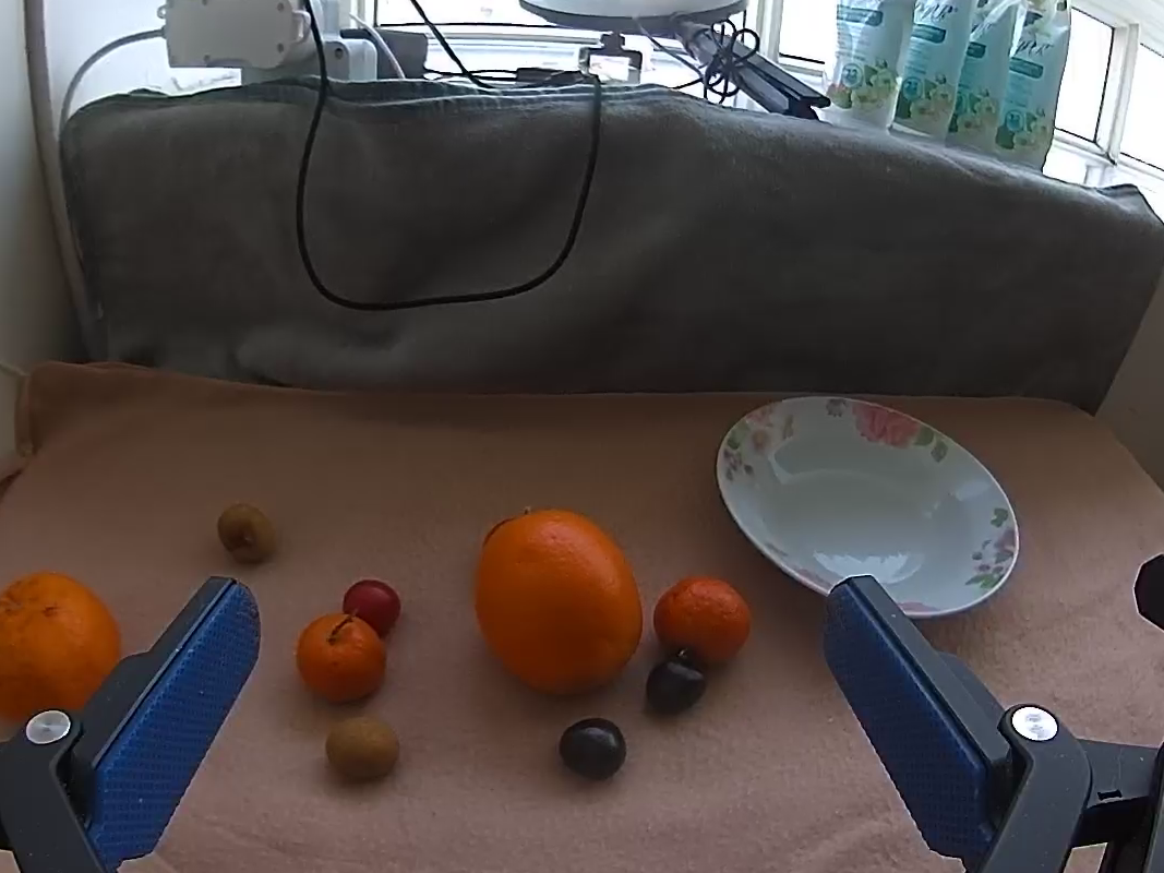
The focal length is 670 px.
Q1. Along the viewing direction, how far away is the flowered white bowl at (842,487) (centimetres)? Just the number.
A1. 36.5

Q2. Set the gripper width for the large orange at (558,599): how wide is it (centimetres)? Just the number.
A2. 6.2

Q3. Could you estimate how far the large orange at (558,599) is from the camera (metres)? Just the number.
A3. 0.239

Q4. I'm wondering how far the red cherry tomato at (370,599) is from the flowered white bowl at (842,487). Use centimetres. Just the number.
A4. 27.0

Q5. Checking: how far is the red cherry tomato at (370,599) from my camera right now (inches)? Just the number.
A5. 10.8

